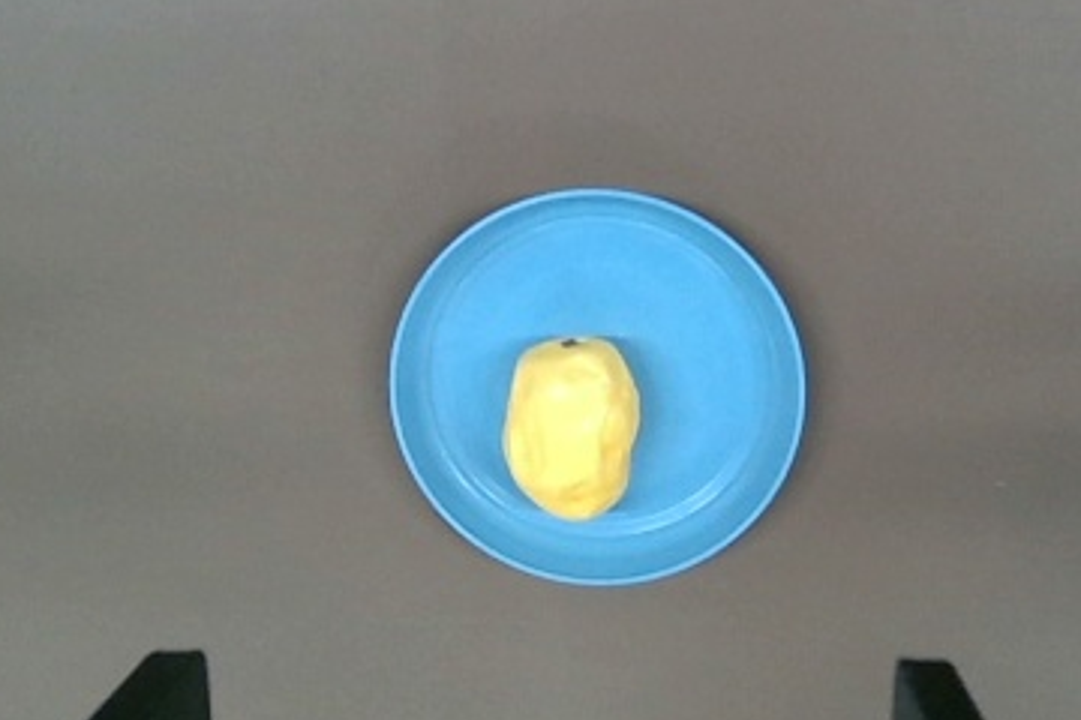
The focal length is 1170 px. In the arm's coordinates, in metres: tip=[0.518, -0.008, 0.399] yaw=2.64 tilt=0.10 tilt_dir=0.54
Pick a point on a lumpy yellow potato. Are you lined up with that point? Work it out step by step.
Lumpy yellow potato: pixel (575, 391)
Where the gripper would land: (649, 220)
Gap right in the image ~ -0.033 m
Gap up in the image ~ -0.072 m
Image right, in the arm's axes = (cos(yaw), sin(yaw)) = (cos(2.64), sin(2.64)) = (-0.877, 0.481)
Image up, in the arm's axes = (-sin(yaw), cos(yaw)) = (-0.481, -0.877)
Move = gap right * image right + gap up * image up = -0.033 * (-0.877, 0.481) + (-0.072) * (-0.481, -0.877) = (0.064, 0.047) m
New position = tip + move = (0.518, -0.008) + (0.064, 0.047) = (0.582, 0.039) m
Distance to move = sqrt(0.064**2 + 0.047**2) = 0.079 m
Lined up (within 0.02 m)? 0.079 >= 0.02, so no
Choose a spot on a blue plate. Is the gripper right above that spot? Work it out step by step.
Blue plate: pixel (614, 265)
Where the gripper would land: (649, 220)
Gap right in the image ~ -0.018 m
Gap up in the image ~ -0.022 m
Image right, in the arm's axes = (cos(yaw), sin(yaw)) = (cos(2.64), sin(2.64)) = (-0.877, 0.481)
Image up, in the arm's axes = (-sin(yaw), cos(yaw)) = (-0.481, -0.877)
Move = gap right * image right + gap up * image up = -0.018 * (-0.877, 0.481) + (-0.022) * (-0.481, -0.877) = (0.026, 0.011) m
New position = tip + move = (0.518, -0.008) + (0.026, 0.011) = (0.544, 0.003) m
Distance to move = sqrt(0.026**2 + 0.011**2) = 0.028 m
Lined up (within 0.02 m)? 0.028 >= 0.02, so no
